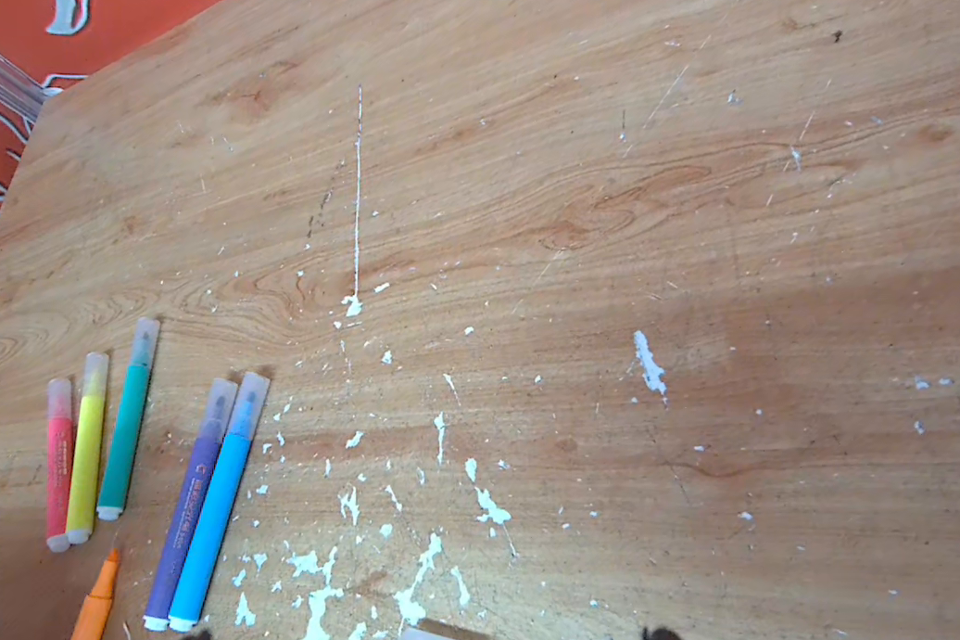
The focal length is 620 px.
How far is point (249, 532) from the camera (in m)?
0.35
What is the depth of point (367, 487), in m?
0.32
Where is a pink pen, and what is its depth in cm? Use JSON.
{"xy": [59, 467], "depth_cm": 44.8}
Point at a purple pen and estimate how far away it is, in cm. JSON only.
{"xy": [189, 512], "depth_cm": 36.0}
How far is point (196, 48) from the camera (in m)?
0.63
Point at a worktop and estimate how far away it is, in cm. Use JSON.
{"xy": [810, 155], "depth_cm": 26.4}
